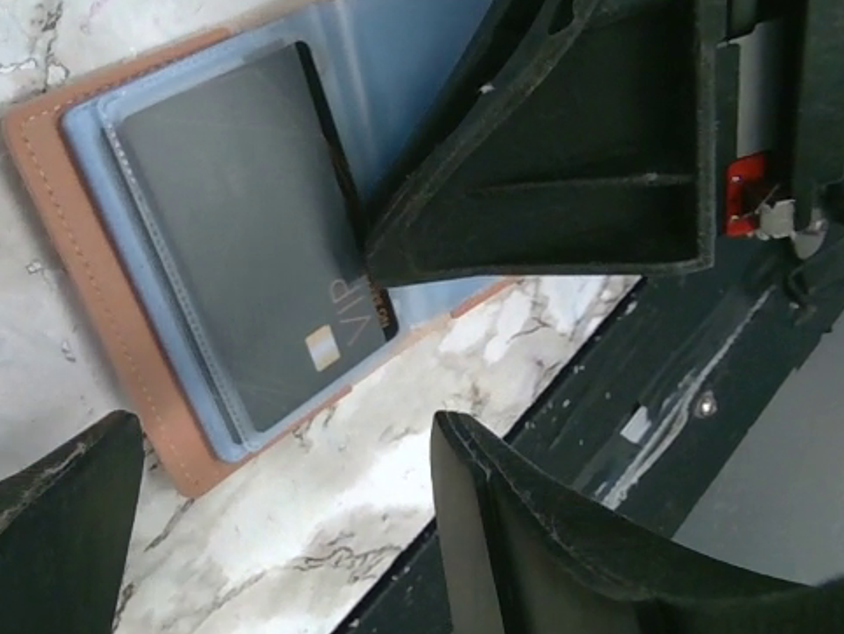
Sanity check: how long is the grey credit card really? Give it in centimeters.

8.5 cm

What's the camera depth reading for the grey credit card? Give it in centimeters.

18.0 cm

